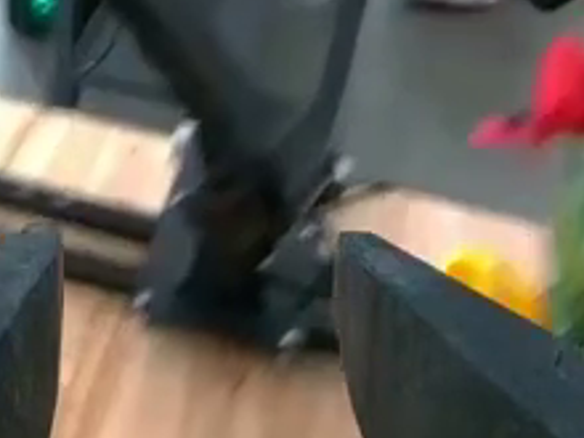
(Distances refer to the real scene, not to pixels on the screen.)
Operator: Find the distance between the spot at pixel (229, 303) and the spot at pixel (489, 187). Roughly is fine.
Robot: around 1.6m
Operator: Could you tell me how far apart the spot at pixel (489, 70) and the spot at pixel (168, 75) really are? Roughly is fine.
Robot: around 2.1m
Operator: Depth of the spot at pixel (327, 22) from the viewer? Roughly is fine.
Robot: around 2.4m
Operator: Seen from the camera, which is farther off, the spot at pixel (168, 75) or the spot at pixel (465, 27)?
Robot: the spot at pixel (465, 27)
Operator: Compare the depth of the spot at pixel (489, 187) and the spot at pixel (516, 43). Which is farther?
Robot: the spot at pixel (516, 43)
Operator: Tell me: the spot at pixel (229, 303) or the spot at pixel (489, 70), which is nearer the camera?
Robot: the spot at pixel (229, 303)
